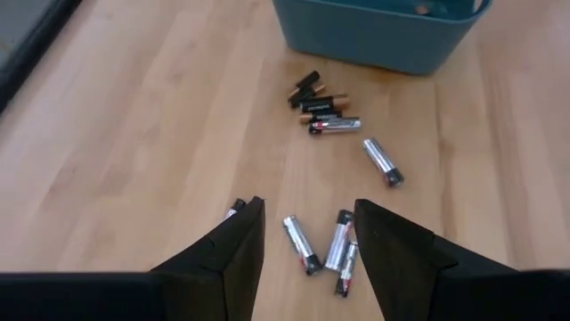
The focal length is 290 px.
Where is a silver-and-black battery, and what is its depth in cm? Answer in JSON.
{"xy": [301, 246], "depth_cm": 23.1}
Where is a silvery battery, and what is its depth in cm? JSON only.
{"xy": [345, 277], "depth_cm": 22.1}
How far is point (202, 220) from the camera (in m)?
0.260
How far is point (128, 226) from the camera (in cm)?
26.4
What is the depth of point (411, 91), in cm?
29.9
